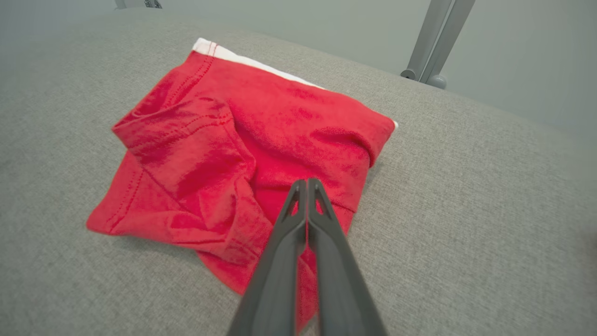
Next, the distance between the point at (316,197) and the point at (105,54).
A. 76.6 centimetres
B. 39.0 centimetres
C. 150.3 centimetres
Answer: B
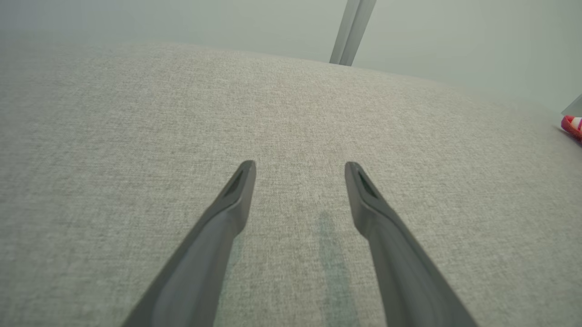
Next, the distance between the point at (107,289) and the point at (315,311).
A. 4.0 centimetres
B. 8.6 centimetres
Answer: B
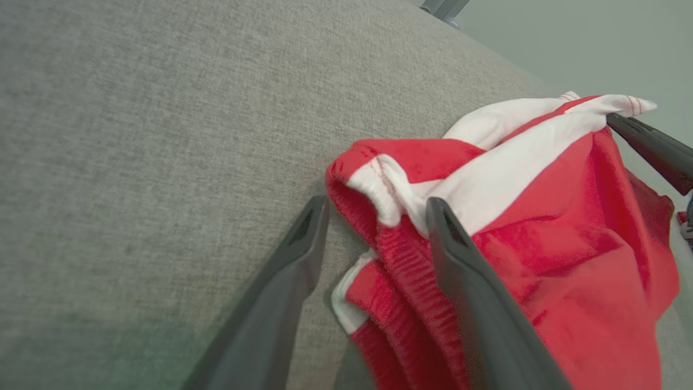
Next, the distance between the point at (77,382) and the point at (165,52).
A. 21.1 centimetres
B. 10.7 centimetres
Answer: B
